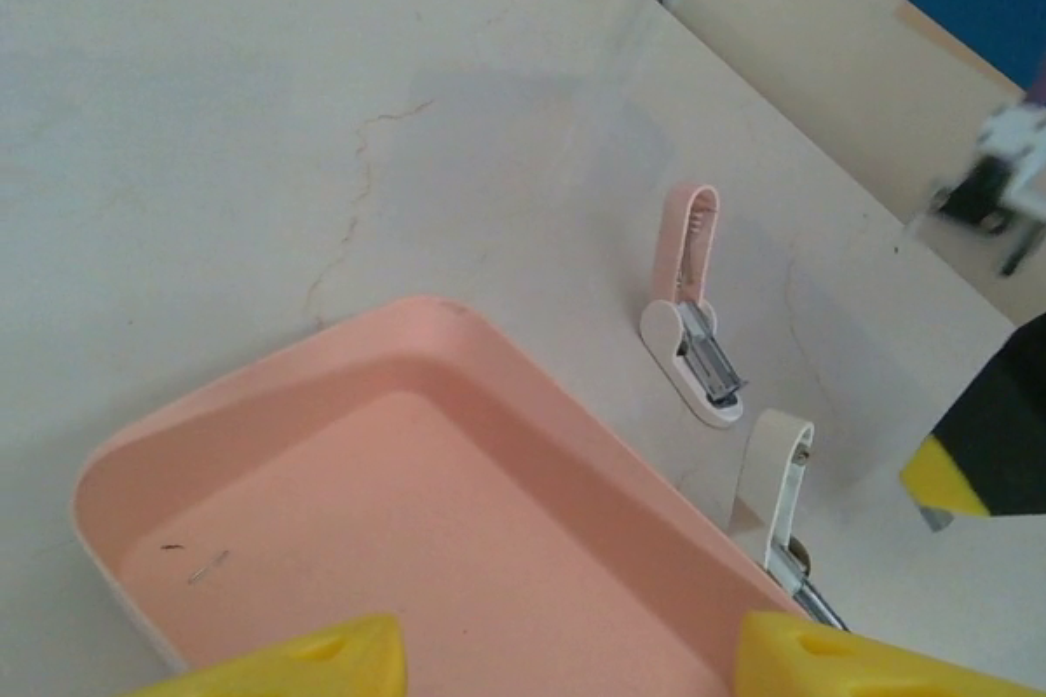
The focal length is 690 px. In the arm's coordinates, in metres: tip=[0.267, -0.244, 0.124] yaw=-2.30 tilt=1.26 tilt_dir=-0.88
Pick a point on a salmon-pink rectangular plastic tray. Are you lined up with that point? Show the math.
Salmon-pink rectangular plastic tray: at (393, 464)
Going straight down, the gripper lands: below the image
Gap right in the image ≈ -0.015 m
Gap up in the image ≈ 0.104 m
Image right, in the arm's axes = (cos(yaw), sin(yaw)) = (cos(-2.30), sin(-2.30)) = (-0.666, -0.746)
Image up, in the arm's axes = (-sin(yaw), cos(yaw)) = (0.746, -0.666)
Move = gap right × image right + gap up × image up = -0.015 × (-0.666, -0.746) + 0.104 × (0.746, -0.666) = (0.088, -0.058) m
Target = tip + move = (0.267, -0.244) + (0.088, -0.058) = (0.355, -0.302) m
Length of the move = √(0.088² + (-0.058)²) = 0.105 m
Lined up (within 0.02 m)? 0.105 ≥ 0.02, so no
